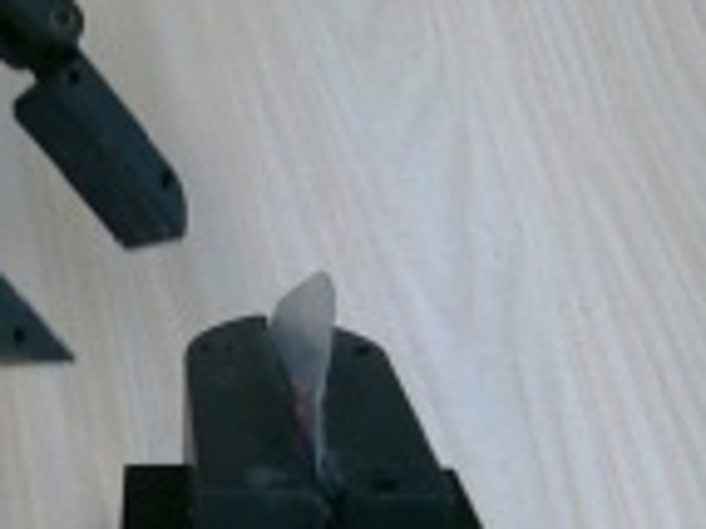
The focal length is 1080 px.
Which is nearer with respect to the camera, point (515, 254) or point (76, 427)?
point (76, 427)

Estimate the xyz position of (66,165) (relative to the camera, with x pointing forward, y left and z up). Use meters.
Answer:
(0.216, 0.059, 0.020)

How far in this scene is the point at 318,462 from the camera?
84 mm

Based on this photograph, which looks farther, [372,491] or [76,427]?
[76,427]

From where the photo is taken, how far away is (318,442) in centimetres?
8.6

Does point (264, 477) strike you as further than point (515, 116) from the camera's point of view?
No

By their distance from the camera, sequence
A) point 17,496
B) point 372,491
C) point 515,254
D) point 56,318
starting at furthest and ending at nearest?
point 515,254, point 56,318, point 17,496, point 372,491

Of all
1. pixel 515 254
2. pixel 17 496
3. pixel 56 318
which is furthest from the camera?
pixel 515 254

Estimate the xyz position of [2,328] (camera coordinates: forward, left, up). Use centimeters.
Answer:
(18.5, 6.3, -1.1)

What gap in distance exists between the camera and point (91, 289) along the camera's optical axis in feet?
0.985

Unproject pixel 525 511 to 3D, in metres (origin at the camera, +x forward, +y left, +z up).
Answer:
(0.308, -0.047, -0.070)

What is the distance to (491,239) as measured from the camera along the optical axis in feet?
1.109

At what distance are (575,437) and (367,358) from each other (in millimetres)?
225

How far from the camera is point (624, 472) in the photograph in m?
0.320

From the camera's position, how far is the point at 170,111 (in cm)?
32.8

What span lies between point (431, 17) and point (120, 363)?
0.156 metres

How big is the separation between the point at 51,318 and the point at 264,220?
7.0 cm

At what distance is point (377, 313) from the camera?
0.319 m

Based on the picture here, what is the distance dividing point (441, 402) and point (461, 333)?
0.022 meters

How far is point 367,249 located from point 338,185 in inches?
0.88

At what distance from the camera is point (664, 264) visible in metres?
0.350

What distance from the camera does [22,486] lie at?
275 mm

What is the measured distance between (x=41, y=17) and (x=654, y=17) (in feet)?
0.806
